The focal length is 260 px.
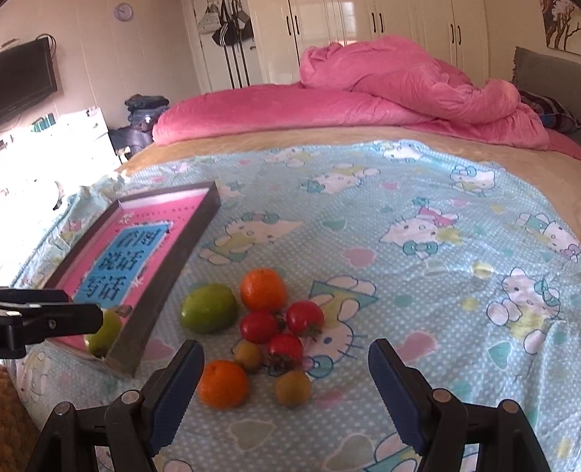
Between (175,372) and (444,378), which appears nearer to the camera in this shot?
(175,372)

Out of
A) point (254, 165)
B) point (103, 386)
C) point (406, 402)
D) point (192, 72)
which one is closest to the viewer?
point (406, 402)

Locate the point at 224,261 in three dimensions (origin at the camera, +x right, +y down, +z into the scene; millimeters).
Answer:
(-75, 28, 291)

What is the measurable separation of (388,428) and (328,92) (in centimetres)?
85.9

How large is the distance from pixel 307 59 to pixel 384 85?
0.377 m

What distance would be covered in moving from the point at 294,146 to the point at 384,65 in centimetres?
50.4

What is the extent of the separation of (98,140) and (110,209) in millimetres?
1321

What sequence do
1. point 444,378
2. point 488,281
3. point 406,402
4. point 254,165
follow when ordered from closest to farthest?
point 406,402 → point 444,378 → point 488,281 → point 254,165

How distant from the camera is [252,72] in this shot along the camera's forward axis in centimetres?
283.1

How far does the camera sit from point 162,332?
222 millimetres

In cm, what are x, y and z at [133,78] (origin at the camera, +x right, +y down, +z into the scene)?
(-142.8, -154.4, 180.9)

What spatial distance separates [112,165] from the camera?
4.512 ft

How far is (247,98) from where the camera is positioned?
0.828m

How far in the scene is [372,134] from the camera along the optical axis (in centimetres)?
61.5

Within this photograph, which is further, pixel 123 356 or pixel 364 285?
pixel 364 285

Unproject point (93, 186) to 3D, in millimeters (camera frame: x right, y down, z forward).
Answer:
(-547, -162, 576)

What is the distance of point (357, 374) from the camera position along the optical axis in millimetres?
169

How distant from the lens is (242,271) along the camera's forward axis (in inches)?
10.81

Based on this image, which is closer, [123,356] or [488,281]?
[123,356]

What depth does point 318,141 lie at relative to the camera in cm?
57.5

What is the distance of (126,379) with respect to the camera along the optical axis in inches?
7.08

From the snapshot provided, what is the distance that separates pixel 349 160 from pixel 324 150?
0.236ft

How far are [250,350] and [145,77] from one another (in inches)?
111.34
